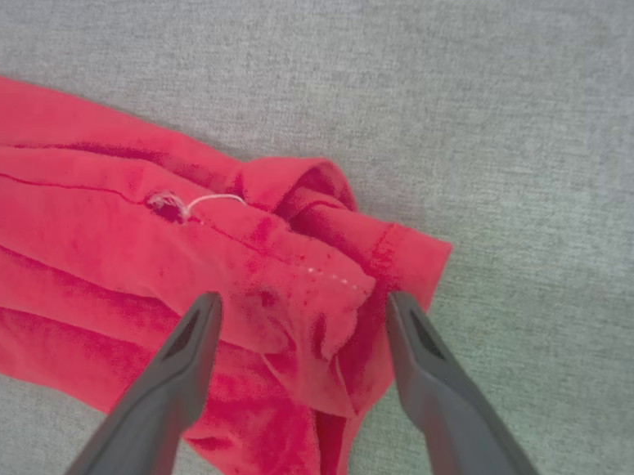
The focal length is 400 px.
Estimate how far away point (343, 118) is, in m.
0.143
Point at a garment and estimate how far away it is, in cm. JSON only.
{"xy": [4, 235], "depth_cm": 14.9}
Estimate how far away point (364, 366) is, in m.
0.122
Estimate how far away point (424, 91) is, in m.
0.137
